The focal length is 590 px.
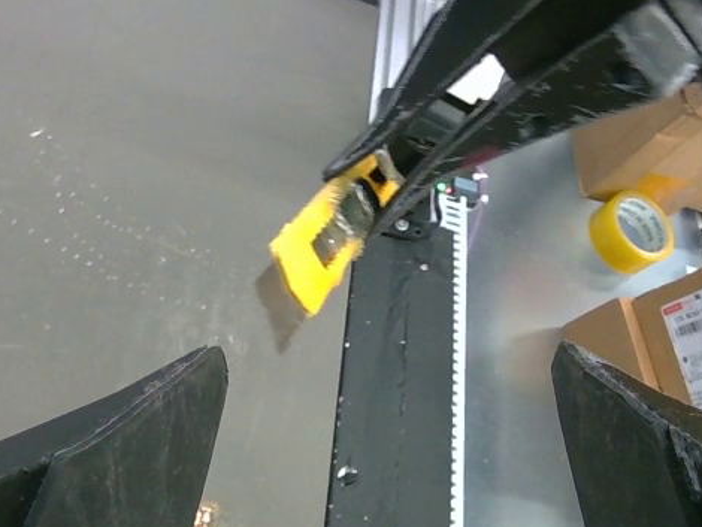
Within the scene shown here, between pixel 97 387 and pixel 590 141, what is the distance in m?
0.631

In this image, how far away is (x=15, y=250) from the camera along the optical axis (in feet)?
1.647

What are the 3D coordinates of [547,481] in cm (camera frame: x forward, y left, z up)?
(56.6, -19.7, -21.9)

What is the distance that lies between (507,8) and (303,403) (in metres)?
0.430

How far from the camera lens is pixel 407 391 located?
0.558 meters

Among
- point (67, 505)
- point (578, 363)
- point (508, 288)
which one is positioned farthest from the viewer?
point (508, 288)

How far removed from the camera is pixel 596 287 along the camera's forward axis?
0.694m

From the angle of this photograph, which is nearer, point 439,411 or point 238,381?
point 238,381

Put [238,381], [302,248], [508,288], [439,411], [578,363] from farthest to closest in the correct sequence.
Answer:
[508,288] → [439,411] → [238,381] → [302,248] → [578,363]

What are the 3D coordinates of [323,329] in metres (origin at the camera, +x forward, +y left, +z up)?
(0.563, 0.026, -0.064)

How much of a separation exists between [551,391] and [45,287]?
499 millimetres

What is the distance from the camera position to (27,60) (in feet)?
1.906

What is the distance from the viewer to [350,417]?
53.2 centimetres

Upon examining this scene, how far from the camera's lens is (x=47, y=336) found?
48.1 cm

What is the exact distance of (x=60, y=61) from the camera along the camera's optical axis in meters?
0.592

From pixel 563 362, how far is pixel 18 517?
113 mm

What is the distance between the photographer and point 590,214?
0.744 meters

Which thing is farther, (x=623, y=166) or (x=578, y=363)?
(x=623, y=166)

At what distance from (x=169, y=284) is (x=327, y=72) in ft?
1.079

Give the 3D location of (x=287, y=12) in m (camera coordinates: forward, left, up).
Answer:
(0.723, 0.076, 0.304)

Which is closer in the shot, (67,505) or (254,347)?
(67,505)

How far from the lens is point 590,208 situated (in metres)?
0.748

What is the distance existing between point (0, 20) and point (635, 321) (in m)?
0.688
